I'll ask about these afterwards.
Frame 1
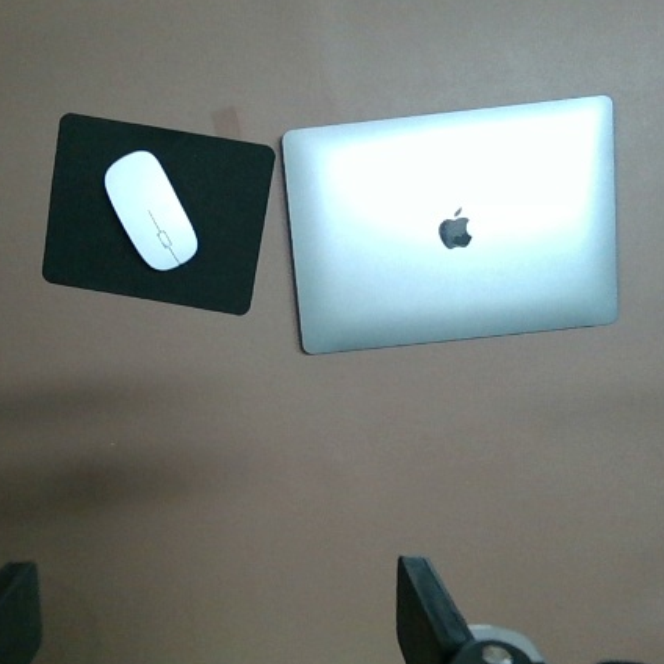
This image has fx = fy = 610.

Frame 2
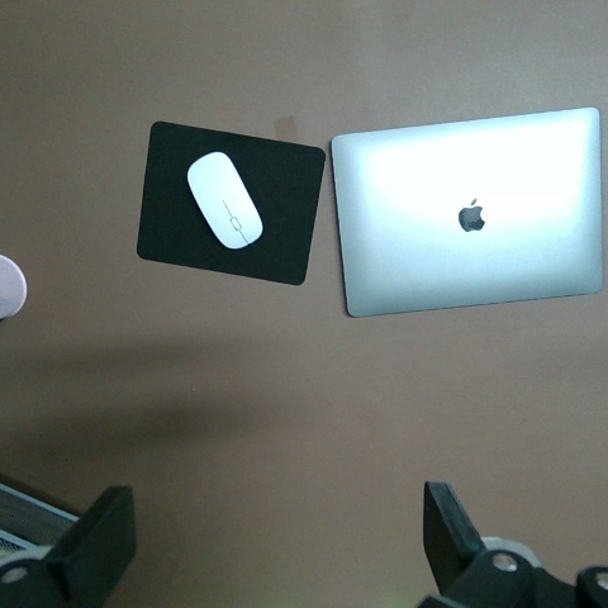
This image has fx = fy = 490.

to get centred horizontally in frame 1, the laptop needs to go left.
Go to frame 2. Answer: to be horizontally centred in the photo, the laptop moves left.
